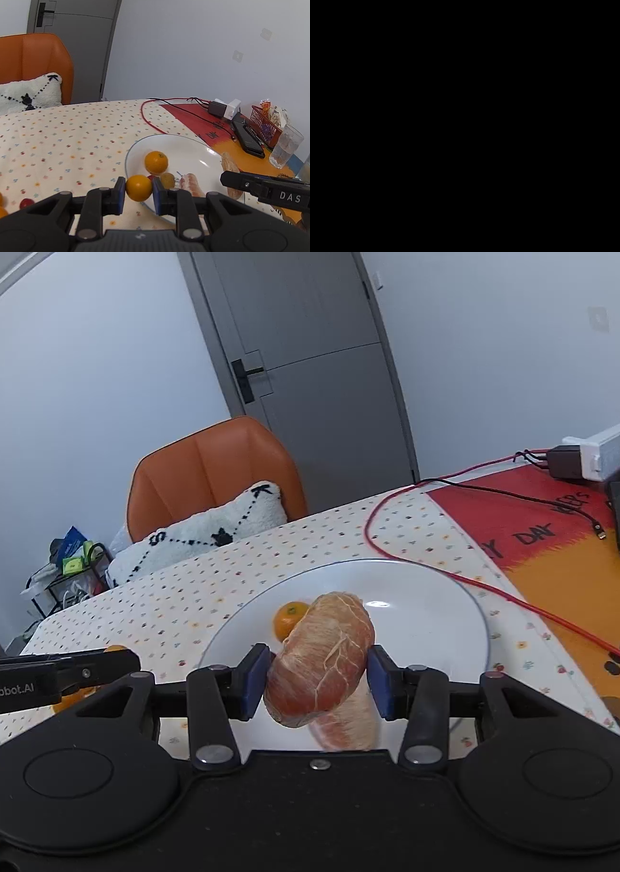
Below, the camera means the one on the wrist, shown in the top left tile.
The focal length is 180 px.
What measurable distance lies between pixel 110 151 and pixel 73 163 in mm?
75

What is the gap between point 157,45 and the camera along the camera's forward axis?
1228 millimetres

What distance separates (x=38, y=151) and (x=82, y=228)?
0.268 meters

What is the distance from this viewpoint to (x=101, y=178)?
25.8cm

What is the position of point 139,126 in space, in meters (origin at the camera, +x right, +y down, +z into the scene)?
(-0.035, 0.002, 0.424)

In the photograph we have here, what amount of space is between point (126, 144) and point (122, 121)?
0.094m

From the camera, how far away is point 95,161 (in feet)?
0.941

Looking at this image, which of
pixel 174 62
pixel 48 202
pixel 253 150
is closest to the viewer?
pixel 48 202

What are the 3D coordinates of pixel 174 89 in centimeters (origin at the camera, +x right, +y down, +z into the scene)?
(12.8, -24.4, 117.1)

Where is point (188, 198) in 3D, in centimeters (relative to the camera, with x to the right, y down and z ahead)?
(1.9, 3.9, 9.1)

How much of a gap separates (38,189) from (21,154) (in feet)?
0.280

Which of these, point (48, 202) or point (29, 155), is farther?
point (29, 155)

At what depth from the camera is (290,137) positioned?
0.407 metres

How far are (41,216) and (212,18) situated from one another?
3.622ft

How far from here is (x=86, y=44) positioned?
5.148 feet

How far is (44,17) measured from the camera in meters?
1.145

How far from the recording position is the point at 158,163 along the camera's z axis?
278 mm

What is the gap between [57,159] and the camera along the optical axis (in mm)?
261

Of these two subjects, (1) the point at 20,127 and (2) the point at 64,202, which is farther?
(1) the point at 20,127

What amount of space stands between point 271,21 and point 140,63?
41.25 inches

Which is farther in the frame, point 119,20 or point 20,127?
point 119,20

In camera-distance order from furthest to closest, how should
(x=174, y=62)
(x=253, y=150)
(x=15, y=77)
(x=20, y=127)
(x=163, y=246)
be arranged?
(x=174, y=62), (x=15, y=77), (x=253, y=150), (x=20, y=127), (x=163, y=246)

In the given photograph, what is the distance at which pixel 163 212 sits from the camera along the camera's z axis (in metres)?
0.098
